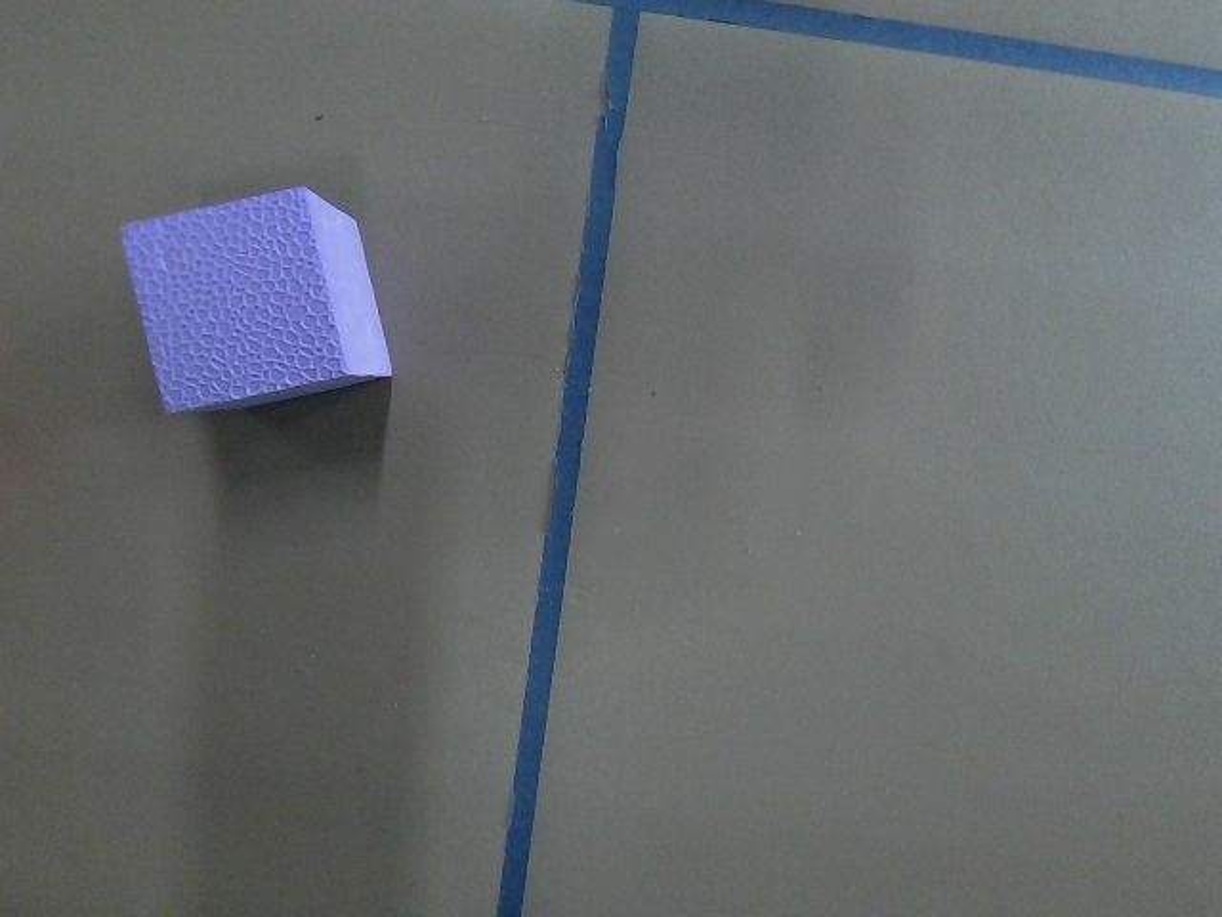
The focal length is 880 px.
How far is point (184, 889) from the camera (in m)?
0.355
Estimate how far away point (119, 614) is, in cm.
34.5
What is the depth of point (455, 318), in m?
0.339
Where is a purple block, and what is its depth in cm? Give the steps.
Pixel: (251, 304)
Endpoints: (143, 325), (369, 276)
Apparent size = √((369 - 143)² + (325 - 276)²) = 231 px
True size ≈ 7.8 cm
Depth = focal length × true size / apparent size = 880 × 7.8 / 231 = 29.7 cm
